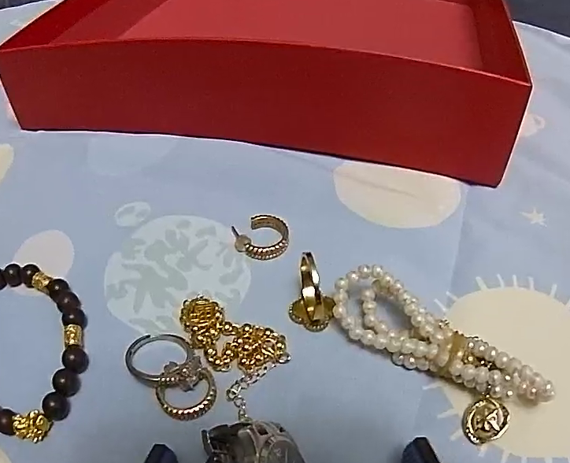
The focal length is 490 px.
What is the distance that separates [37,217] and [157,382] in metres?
0.101

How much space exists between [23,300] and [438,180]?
0.542 ft

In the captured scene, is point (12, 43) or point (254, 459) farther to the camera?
point (12, 43)

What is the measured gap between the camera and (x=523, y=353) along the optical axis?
0.135 metres

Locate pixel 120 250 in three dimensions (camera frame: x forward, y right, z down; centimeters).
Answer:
(16.8, -5.9, 0.6)

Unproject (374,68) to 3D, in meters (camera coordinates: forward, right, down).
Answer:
(0.168, 0.032, -0.060)

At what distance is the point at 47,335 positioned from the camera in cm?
14.4

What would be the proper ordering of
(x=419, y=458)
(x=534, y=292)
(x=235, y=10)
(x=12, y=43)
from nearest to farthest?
(x=419, y=458), (x=534, y=292), (x=12, y=43), (x=235, y=10)

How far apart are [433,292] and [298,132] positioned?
0.086 m

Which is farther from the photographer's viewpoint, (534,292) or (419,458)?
(534,292)

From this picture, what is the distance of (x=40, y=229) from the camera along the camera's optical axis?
0.587 feet

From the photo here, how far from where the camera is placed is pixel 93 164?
0.205m

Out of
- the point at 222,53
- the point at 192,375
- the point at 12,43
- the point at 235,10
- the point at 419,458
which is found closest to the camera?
the point at 419,458

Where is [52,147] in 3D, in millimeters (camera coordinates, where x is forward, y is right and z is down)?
(218, -113, -45)

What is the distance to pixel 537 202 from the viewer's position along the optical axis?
18.3cm

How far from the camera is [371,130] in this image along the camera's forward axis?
187mm

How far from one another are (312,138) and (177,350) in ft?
0.340

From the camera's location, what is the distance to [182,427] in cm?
12.3

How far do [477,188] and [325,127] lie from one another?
6.6 cm

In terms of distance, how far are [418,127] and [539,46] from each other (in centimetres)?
19.1

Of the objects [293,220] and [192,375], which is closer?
[192,375]

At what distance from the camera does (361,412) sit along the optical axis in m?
0.126

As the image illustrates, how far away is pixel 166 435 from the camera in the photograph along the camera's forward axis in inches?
4.77
